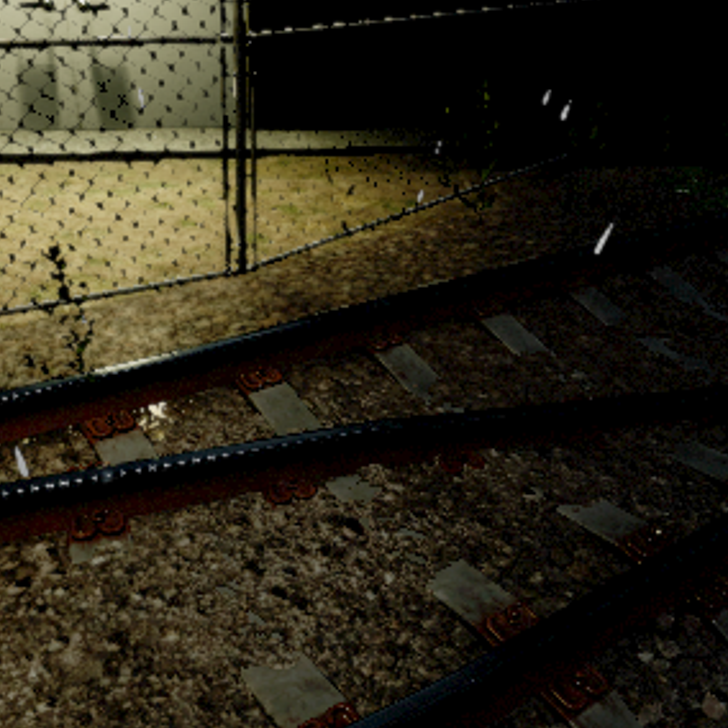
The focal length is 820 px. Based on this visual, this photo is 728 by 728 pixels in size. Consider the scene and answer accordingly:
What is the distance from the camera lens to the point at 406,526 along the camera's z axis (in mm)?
3288

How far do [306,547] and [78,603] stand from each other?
0.83 meters

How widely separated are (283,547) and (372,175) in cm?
495

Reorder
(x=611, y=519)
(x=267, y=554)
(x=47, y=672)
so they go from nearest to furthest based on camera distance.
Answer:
(x=47, y=672) → (x=267, y=554) → (x=611, y=519)

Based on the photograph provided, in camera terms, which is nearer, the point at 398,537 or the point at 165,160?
the point at 398,537

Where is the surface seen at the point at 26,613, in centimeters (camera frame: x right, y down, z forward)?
(-115, 86, 283)

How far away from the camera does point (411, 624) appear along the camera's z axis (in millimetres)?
2861

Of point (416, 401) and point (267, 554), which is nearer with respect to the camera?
point (267, 554)

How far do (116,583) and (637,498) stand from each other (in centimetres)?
215

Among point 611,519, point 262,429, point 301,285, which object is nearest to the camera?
point 611,519

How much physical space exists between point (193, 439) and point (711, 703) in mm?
2310

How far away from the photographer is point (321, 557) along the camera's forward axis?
310 cm

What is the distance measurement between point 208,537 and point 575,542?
1.46m

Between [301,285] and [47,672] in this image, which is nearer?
[47,672]

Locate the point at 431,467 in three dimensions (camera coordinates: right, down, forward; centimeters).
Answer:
(31, 47, 361)

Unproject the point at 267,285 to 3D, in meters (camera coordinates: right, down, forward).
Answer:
(-0.58, -0.46, 5.09)

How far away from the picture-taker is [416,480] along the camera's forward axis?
11.5 feet

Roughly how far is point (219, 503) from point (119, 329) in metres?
1.61

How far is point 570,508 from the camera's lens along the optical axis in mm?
3413

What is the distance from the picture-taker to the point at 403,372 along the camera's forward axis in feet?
13.8

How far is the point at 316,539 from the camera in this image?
3199 millimetres

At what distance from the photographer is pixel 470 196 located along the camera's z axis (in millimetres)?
7231

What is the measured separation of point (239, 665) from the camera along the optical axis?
269cm
